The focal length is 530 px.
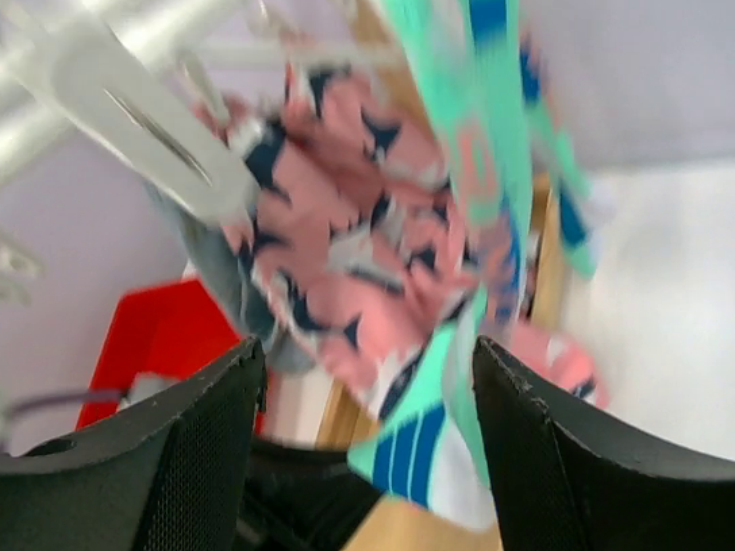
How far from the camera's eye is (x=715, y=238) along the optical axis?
0.562m

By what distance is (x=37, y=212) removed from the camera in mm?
819

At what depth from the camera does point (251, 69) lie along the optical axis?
0.684 meters

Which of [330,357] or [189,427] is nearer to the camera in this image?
[189,427]

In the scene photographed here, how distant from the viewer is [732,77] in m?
0.516

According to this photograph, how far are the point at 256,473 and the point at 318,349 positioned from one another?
26.9 cm

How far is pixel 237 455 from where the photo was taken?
11.8 centimetres

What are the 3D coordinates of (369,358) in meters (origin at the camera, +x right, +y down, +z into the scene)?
(0.002, 0.090, 0.577)

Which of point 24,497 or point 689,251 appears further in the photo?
point 689,251

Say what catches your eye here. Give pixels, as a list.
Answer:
- teal sock (488, 147)

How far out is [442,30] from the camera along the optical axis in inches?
4.66

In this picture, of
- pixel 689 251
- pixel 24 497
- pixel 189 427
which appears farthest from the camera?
pixel 689 251

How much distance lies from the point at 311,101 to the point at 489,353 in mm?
391

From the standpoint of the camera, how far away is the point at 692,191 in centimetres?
60.1

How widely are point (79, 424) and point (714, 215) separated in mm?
873

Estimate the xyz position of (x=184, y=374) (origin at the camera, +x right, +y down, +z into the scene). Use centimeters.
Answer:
(-28.3, 15.3, 82.2)

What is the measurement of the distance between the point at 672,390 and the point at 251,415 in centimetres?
50.4

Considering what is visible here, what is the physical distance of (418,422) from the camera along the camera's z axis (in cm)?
26.7
